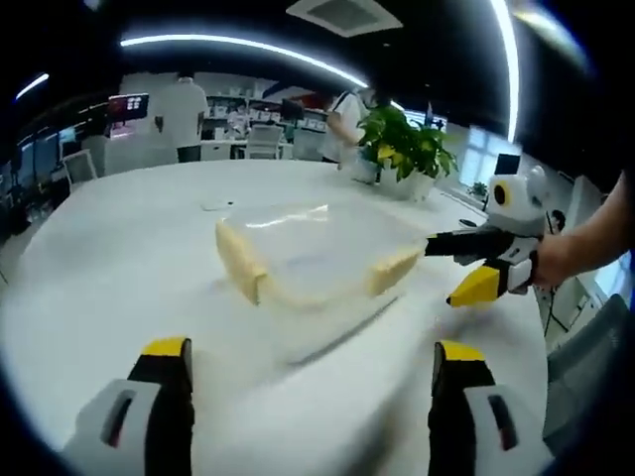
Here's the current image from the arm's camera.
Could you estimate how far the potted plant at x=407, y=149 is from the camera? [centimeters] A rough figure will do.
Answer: approx. 58 centimeters
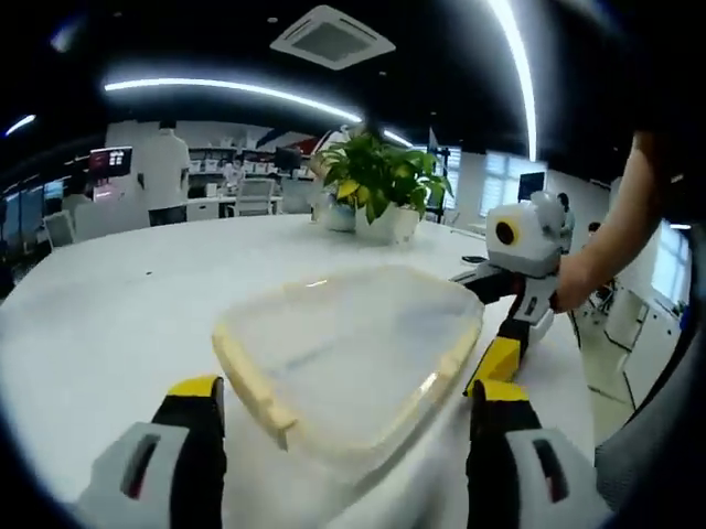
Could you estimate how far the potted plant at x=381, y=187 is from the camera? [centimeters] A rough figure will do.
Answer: approx. 58 centimeters
